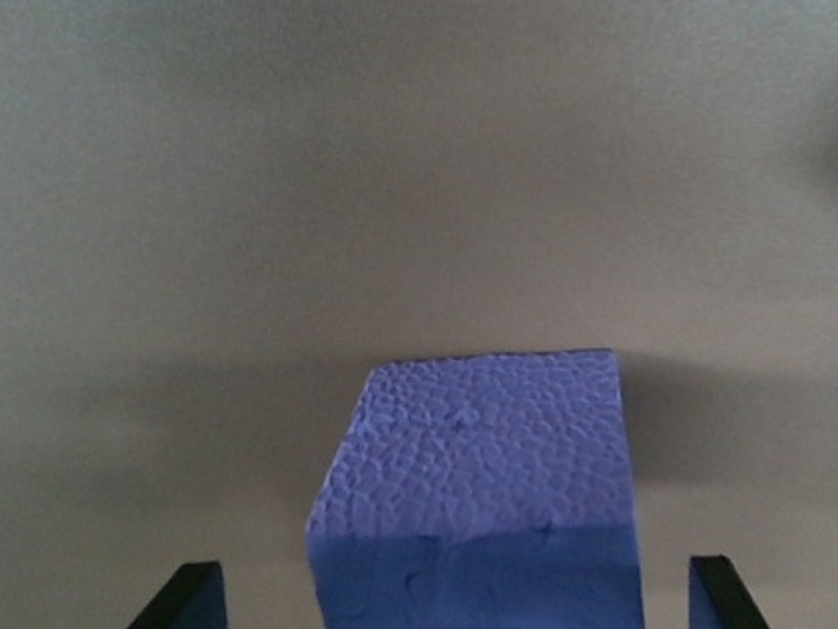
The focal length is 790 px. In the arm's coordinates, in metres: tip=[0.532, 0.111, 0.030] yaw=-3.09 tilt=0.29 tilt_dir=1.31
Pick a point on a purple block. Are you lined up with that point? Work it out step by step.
Purple block: at (476, 575)
Where the gripper would land: (459, 569)
Error right in the picture ~ 0.007 m
Error up in the picture ~ 0.024 m
Picture right, in the arm's axes = (cos(yaw), sin(yaw)) = (cos(-3.09), sin(-3.09)) = (-0.999, -0.052)
Picture up, in the arm's axes = (-sin(yaw), cos(yaw)) = (0.052, -0.999)
Move = error right * picture right + error up * picture up = 0.007 * (-0.999, -0.052) + 0.024 * (0.052, -0.999) = (-0.006, -0.024) m
Target = tip + move = (0.532, 0.111) + (-0.006, -0.024) = (0.526, 0.087) m
Length of the move = sqrt((-0.006)**2 + (-0.024)**2) = 0.025 m
Lined up (within 0.02 m)? 0.025 >= 0.02, so no
